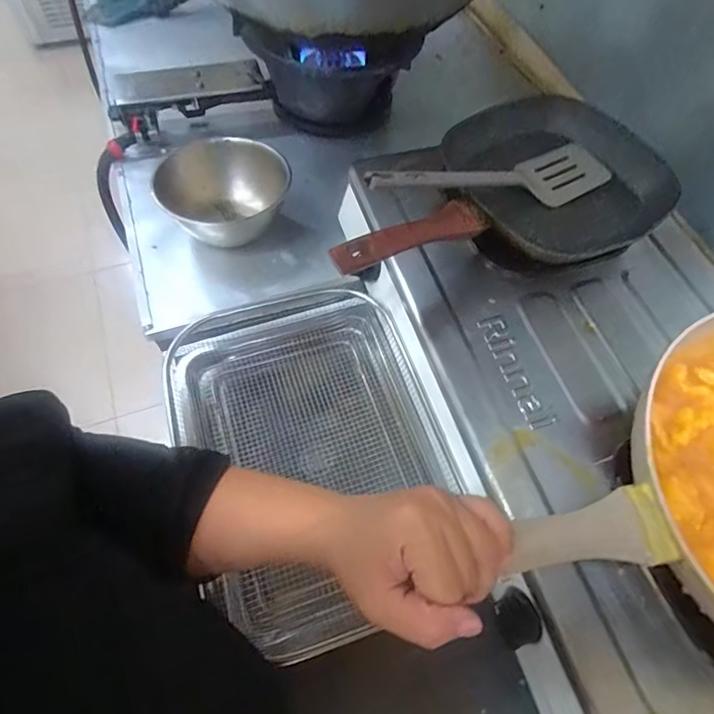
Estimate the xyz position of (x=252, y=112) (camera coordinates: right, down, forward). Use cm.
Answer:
(-19.0, -44.5, 86.0)

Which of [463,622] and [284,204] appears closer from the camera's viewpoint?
[463,622]

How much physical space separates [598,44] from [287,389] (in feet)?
3.163

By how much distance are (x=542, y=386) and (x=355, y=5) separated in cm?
48.6

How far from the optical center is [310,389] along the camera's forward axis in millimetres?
615

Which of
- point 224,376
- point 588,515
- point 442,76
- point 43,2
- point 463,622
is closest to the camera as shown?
point 463,622

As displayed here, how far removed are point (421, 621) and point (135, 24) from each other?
1.216 metres

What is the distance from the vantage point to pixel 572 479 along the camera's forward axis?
0.442 m

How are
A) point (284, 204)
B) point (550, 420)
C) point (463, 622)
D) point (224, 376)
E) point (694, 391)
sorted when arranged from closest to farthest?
1. point (463, 622)
2. point (694, 391)
3. point (550, 420)
4. point (224, 376)
5. point (284, 204)

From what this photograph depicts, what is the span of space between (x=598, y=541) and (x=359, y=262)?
11.90 inches

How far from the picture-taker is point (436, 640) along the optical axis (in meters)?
0.242

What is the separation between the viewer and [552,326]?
521 millimetres

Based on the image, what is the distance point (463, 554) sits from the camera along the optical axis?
0.867ft

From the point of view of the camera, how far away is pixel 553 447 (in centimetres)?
45.7

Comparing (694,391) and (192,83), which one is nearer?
(694,391)

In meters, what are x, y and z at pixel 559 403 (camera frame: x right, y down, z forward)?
(0.203, 0.047, 0.474)

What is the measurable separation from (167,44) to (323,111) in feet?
1.592

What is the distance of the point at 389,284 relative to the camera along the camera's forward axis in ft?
1.966

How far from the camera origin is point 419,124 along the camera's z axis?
46.83 inches

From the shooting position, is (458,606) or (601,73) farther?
(601,73)

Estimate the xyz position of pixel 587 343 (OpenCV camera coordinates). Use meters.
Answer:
(0.250, -0.015, 0.512)

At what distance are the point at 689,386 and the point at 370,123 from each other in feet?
2.211

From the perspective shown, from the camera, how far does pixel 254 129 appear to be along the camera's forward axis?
0.894 metres
